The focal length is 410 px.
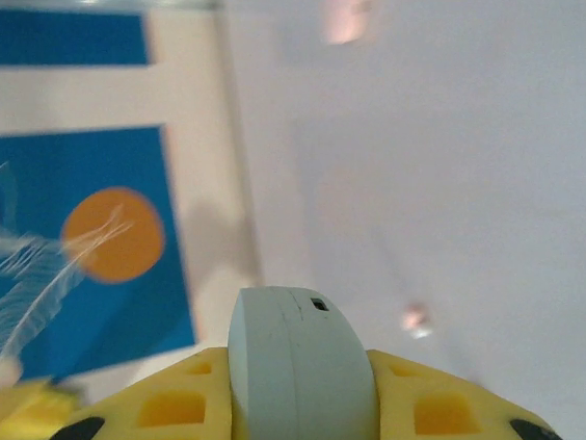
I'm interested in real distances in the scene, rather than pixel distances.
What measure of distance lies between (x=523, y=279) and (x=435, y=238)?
0.251 ft

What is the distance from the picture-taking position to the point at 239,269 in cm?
80.0

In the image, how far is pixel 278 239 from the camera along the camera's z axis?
642 millimetres

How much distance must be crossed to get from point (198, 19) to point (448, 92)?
2.168 ft

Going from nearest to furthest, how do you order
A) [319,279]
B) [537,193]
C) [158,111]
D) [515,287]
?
[537,193] → [515,287] → [319,279] → [158,111]

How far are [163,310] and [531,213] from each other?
2.149ft

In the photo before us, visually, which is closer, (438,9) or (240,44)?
(438,9)

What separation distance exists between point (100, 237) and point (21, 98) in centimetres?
25.9

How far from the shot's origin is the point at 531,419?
0.06m

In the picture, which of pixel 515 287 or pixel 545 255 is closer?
pixel 545 255

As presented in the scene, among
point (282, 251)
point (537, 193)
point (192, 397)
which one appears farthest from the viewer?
point (282, 251)

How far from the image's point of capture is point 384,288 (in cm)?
38.4

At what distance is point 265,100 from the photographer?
0.61 meters

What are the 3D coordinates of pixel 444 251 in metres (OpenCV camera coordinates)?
(0.113, 0.023, 0.303)

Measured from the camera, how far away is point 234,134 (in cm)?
80.7

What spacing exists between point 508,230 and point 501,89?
0.277 ft

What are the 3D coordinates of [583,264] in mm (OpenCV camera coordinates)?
(152, 23, 208)

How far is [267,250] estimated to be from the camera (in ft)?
2.33

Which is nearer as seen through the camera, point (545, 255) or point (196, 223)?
point (545, 255)

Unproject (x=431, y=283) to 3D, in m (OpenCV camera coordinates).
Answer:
(0.110, 0.050, 0.321)

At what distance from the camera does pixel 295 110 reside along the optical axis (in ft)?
1.69

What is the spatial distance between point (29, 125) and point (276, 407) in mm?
771

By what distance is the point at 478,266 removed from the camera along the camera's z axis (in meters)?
0.27
